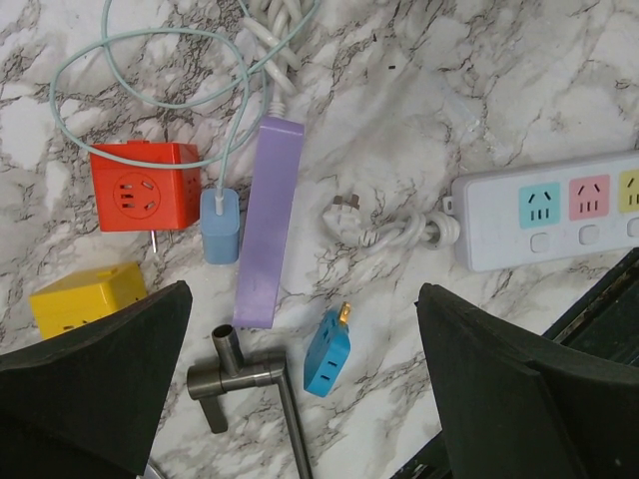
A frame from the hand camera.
Q1. State the lateral offset of the blue plug at (329, 349) with respect to the gripper tips.
A1. right by 1.2 centimetres

Q2. Which way is the purple strip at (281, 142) from the fingertips, left or right, and how far?
A2. left by 2.2 centimetres

Q3. Question for the scene: gripper goes 3 centimetres ahead in its facing direction — is the blue plug at (329, 349) still beyond it?
A3. yes

Q4. How far to go forward till I'm level with the purple strip?
A4. 14.5 centimetres

